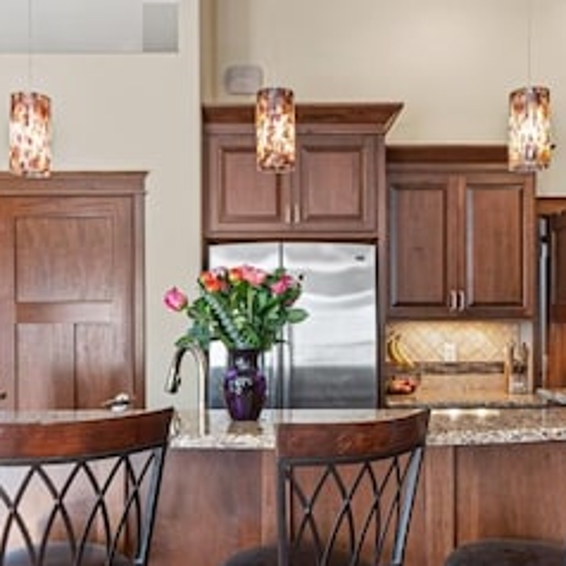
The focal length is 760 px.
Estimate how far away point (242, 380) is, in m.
2.29
